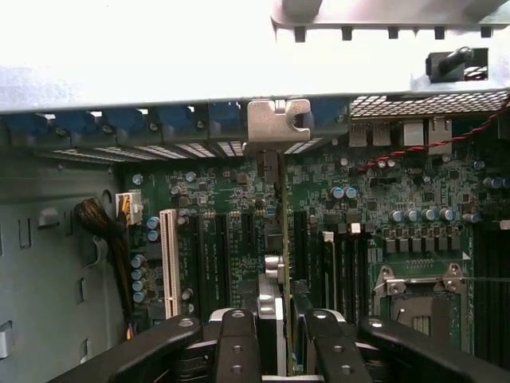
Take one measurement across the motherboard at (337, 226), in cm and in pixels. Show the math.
True size ≈ 26.3 cm
Endpoints: (144, 209), (472, 239)
Size in pixels = √((472 − 144)² + (239 − 209)²) = 329 px
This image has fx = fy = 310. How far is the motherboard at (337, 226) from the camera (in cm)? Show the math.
Distance from the camera = focal length × true size / size in pixels = 310 × 26.3 / 329 = 24.8 cm
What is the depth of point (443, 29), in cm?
26.2
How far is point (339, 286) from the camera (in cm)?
24.6
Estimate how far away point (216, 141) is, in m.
0.148
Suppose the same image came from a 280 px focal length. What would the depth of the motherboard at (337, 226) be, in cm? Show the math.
Distance from the camera = focal length × true size / size in pixels = 280 × 26.3 / 329 = 22.4 cm
